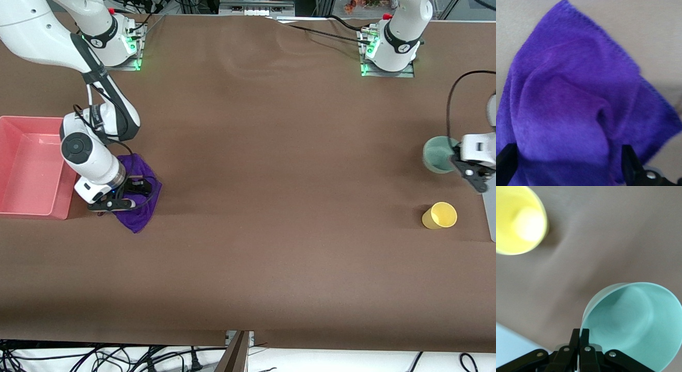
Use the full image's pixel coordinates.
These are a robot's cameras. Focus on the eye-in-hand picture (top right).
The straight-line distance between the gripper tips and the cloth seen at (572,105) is 2.1in.
